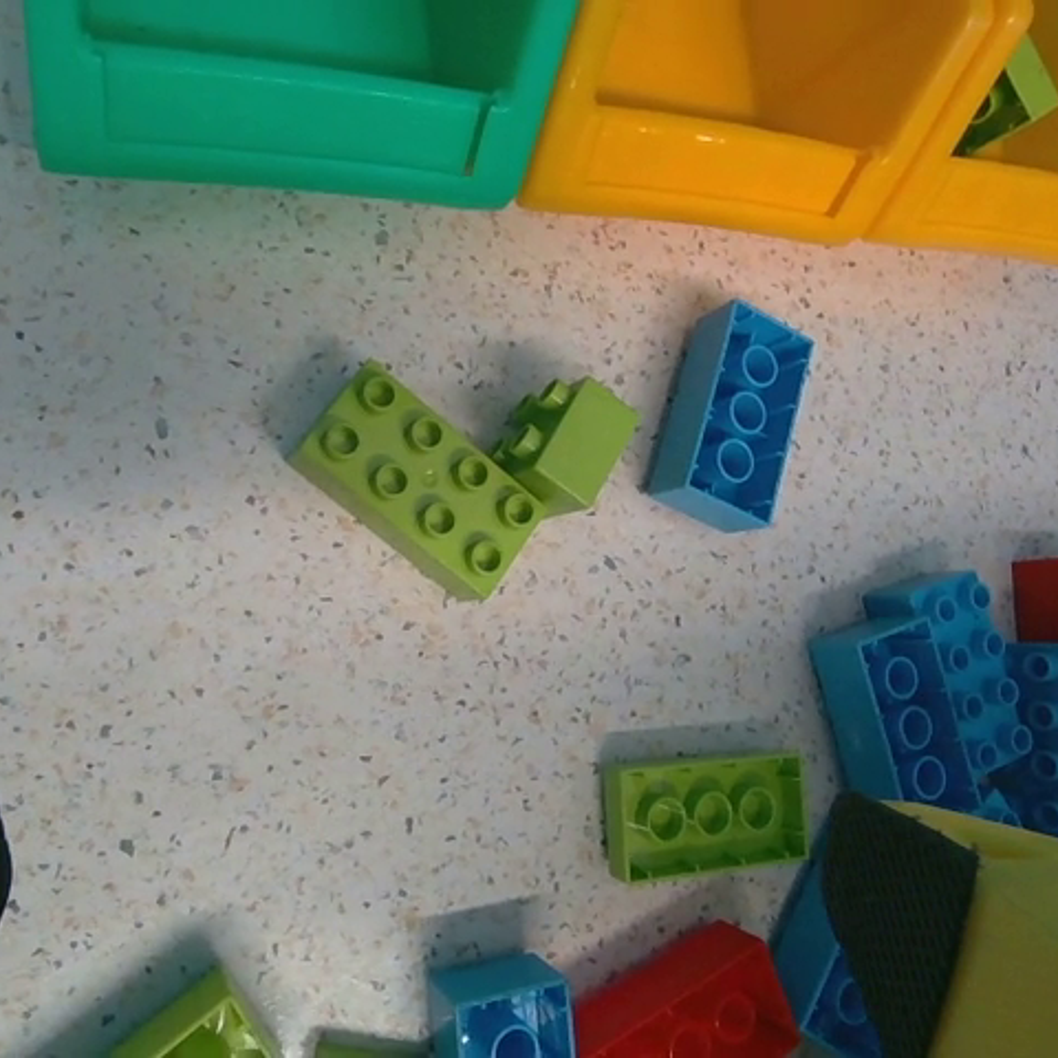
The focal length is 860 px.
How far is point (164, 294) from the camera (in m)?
0.228
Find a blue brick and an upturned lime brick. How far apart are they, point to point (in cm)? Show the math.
Blue brick: at (732, 417), depth ≈ 25.4 cm
Upturned lime brick: at (706, 818), depth ≈ 25.3 cm
Offset in the image plane ≈ 11.9 cm
Depth offset = 25.4 − 25.3 = 0.1 cm
Distance = √(offset in the image plane² + depth offset²) = √(11.9² + 0.1²) = 11.9 cm
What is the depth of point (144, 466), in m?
0.221
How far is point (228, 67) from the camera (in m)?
0.195
